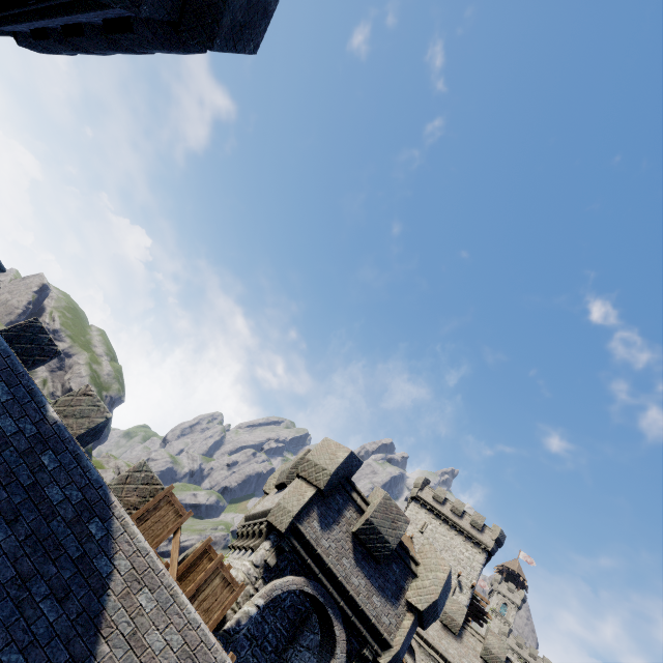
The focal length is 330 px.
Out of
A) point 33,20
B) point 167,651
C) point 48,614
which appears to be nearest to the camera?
point 48,614

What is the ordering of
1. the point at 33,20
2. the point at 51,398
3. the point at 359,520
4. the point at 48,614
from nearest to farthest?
the point at 48,614, the point at 33,20, the point at 359,520, the point at 51,398

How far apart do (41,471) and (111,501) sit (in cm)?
127

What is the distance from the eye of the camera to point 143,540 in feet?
19.5

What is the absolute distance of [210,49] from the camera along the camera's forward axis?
6.76 meters

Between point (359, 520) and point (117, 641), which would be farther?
point (359, 520)

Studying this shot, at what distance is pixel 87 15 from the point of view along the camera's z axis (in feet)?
23.4

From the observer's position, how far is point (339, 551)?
11.0 metres

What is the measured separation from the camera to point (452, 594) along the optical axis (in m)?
35.9

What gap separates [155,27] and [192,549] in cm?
1327

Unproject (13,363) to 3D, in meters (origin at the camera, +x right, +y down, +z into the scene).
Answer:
(-6.13, 0.61, 6.40)

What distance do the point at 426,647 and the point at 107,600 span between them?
2734 centimetres

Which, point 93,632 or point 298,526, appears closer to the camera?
point 93,632

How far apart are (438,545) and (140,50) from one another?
48.7m

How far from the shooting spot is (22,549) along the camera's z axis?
525 cm

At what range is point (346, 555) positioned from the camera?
1108 centimetres

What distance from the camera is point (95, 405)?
33.8ft

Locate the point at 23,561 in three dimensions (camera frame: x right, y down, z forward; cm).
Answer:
(-483, 361, 519)

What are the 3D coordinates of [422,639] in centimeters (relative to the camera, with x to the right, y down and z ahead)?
(646, 2195, 2361)

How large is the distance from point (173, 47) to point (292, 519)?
1342 cm

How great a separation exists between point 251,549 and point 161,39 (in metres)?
14.3

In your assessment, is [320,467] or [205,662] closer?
[205,662]

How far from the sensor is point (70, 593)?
206 inches
